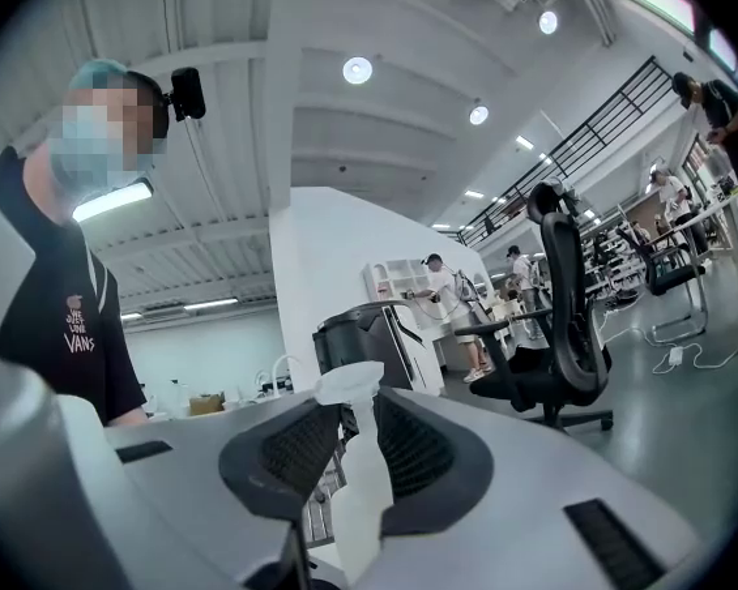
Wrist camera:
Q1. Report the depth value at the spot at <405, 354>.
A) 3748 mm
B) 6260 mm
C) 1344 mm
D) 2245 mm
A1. C

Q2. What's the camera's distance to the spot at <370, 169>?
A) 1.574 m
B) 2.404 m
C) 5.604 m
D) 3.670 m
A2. C

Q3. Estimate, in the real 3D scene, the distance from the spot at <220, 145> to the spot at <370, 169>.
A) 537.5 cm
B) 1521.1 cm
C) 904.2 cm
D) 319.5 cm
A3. A

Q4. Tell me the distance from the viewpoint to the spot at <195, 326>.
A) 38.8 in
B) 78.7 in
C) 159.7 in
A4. C

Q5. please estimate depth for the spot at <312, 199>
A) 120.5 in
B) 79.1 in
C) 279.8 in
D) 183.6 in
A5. A

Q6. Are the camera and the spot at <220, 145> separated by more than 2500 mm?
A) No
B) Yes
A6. A

